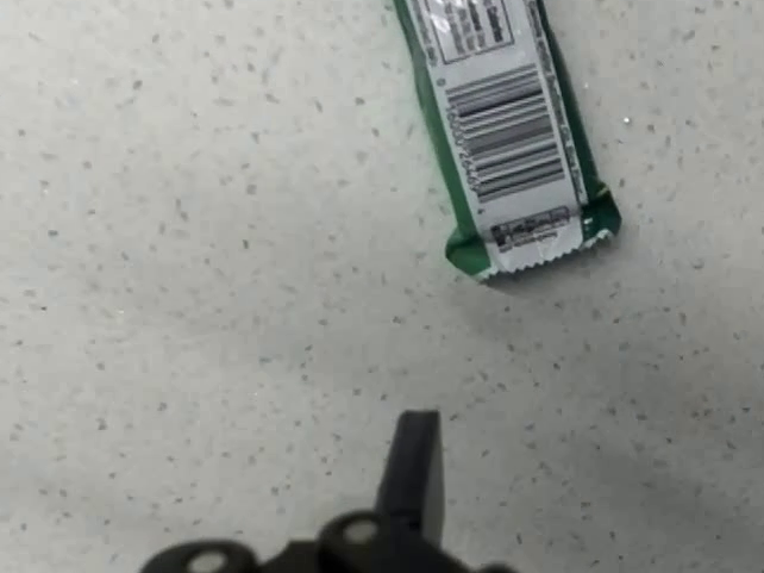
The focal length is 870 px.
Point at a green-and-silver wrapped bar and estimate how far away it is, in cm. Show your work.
Position in the image: (505, 114)
Endpoints: (419, 104), (562, 68)
Span in pixels = √((562 - 419)² + (104 - 68)²) = 147 px
Real span ≈ 3.9 cm
Depth = focal length · real span / span in pixels = 870 · 3.9 / 147 = 23.1 cm
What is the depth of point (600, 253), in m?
0.268
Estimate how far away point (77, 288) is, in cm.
26.1
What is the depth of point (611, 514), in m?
0.298
